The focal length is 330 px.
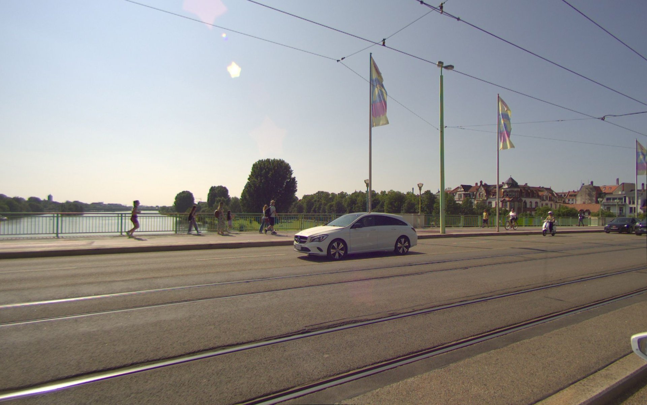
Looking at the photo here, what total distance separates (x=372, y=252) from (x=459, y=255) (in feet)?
9.42

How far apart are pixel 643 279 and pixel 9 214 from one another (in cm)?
2174

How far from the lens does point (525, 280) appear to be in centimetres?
654

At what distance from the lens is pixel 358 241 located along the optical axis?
1058cm

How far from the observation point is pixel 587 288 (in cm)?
611

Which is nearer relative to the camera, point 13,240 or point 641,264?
point 641,264

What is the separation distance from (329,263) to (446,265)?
2.98m

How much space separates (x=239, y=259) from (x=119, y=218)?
10.3 meters

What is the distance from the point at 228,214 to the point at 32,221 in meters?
8.62

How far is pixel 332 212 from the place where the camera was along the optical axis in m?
22.8

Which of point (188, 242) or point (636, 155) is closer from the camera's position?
point (188, 242)

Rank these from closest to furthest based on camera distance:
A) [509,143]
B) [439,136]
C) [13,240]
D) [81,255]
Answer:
1. [81,255]
2. [13,240]
3. [439,136]
4. [509,143]

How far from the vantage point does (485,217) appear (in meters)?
30.5

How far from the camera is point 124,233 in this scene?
1605 centimetres

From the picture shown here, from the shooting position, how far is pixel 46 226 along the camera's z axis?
49.2 ft

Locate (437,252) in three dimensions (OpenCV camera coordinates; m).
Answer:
(3.55, 1.46, 10.55)

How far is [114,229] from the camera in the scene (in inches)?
587

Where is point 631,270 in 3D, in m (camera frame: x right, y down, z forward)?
(7.32, 1.50, 7.95)

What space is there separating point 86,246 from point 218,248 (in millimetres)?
4394

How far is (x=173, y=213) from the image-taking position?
17.7 metres

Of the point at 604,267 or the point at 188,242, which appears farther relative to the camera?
the point at 188,242

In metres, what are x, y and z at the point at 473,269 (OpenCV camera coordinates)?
(3.42, 1.44, 7.69)

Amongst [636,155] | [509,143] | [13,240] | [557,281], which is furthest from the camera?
[636,155]
